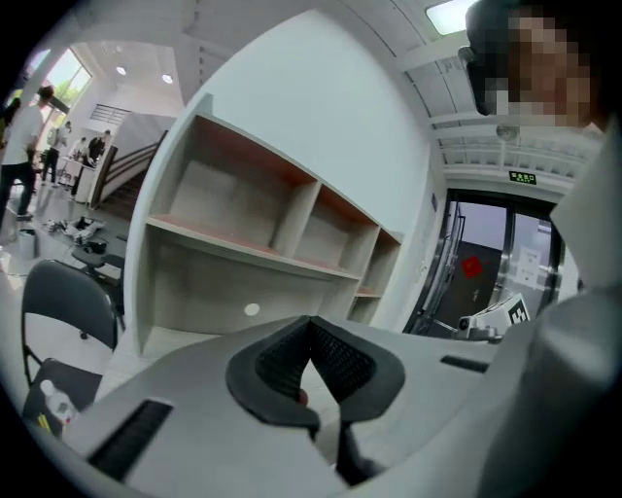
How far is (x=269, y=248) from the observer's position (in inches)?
16.32

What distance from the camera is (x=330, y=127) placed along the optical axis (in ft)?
1.504

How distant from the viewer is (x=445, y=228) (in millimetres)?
1718

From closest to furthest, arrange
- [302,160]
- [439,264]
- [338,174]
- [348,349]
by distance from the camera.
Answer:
1. [348,349]
2. [302,160]
3. [338,174]
4. [439,264]

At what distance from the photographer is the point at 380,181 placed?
2.213 ft

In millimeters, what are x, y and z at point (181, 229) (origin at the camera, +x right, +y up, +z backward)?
(-231, 32, -213)

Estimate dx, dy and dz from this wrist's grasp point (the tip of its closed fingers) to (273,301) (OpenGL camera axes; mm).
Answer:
(-136, -139, -384)

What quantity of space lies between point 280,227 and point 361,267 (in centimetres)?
32.4

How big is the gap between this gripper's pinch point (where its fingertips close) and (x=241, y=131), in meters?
0.337

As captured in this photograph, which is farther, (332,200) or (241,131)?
(332,200)

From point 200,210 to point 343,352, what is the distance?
0.417 metres

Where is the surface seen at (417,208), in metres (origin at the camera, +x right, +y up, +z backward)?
(0.871, 0.309, -1.010)

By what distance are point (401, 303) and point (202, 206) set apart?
1.823 m

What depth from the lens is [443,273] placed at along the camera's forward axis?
1.841 meters

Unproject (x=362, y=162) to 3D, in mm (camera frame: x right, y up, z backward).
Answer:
(239, 376, -582)

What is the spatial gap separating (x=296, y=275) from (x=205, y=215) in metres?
0.349

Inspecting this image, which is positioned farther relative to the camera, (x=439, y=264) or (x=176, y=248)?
(x=439, y=264)

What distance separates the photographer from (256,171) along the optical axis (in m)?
0.375

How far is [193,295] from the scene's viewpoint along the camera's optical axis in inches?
13.57

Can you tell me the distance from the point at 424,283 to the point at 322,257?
2.113 metres

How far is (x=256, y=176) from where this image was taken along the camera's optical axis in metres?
0.379

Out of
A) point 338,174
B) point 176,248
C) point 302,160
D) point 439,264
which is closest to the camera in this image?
point 176,248

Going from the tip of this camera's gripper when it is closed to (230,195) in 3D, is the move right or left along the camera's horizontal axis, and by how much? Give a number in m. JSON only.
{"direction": "left", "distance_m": 0.219}

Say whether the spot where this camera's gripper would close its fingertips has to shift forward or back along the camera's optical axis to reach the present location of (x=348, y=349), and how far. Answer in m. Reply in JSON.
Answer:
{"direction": "back", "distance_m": 0.046}

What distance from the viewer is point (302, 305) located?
1.869ft

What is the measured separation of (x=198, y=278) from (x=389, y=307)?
1.353 meters

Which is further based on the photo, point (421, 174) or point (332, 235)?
point (421, 174)
